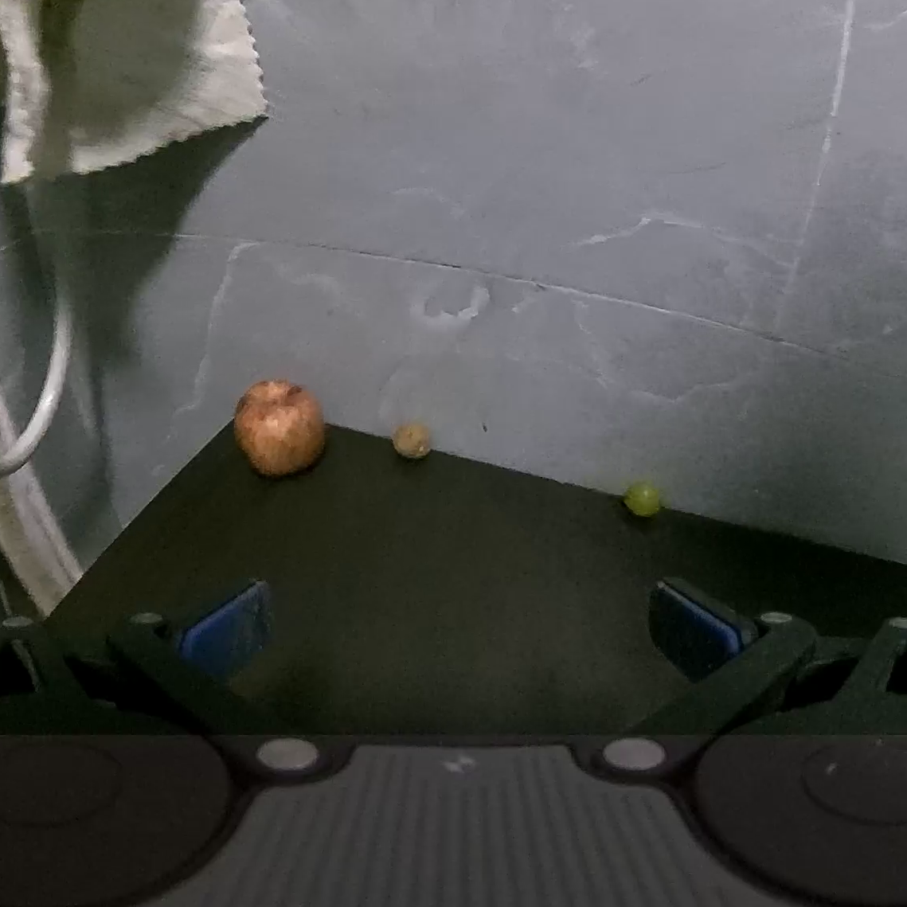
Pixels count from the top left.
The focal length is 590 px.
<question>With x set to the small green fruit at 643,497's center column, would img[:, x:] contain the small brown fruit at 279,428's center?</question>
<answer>no</answer>
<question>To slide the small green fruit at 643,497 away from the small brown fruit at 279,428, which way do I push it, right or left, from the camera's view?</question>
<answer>right</answer>
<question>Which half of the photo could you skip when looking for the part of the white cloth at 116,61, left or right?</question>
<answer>right</answer>
